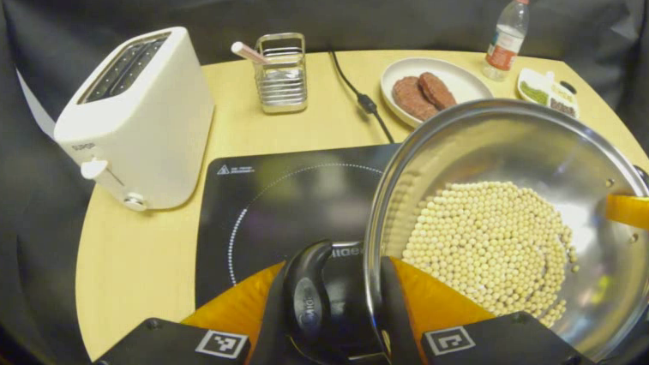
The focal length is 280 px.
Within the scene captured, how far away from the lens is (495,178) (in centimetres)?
18.3

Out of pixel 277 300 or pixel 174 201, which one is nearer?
pixel 277 300

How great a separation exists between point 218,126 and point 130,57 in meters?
0.10

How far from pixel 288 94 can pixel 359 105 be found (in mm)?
62

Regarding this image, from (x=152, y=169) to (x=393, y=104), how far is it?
178 mm

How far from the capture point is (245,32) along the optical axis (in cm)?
24.6

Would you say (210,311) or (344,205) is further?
(344,205)

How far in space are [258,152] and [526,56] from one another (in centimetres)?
40.5

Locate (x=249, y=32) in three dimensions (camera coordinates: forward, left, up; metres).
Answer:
(0.246, 0.083, 0.181)

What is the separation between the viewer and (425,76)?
0.22 metres

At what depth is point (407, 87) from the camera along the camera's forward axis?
222mm

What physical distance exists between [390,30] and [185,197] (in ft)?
0.92

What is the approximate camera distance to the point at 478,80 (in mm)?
220

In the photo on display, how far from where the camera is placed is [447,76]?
23.7 cm

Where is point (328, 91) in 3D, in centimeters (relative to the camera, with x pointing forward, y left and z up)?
(23.4, -0.4, 9.3)

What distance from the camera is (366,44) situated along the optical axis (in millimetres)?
275

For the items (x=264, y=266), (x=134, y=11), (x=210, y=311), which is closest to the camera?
(x=210, y=311)

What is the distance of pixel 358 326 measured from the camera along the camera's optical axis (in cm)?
11.7

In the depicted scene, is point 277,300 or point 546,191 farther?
point 546,191

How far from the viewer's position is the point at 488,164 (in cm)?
17.9

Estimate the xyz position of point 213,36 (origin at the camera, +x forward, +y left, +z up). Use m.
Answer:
(0.244, 0.126, 0.178)

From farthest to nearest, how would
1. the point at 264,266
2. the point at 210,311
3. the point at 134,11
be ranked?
the point at 134,11 > the point at 264,266 > the point at 210,311

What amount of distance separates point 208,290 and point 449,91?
25.1 centimetres
